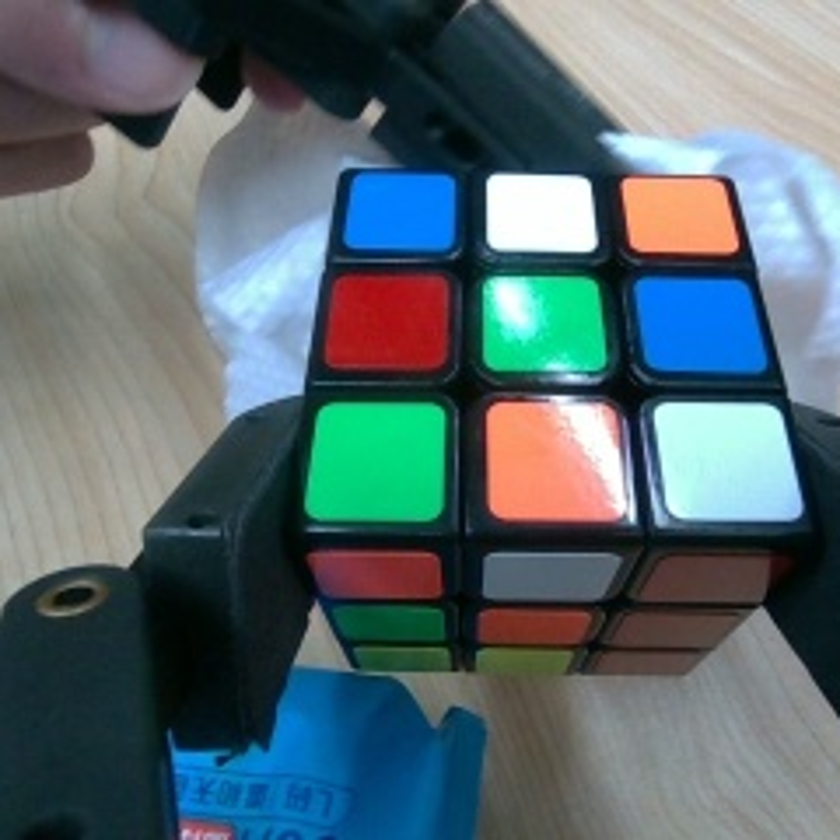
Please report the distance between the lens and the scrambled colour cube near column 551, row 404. 3.0 inches
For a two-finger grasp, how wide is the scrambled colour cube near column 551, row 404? 1.9 inches
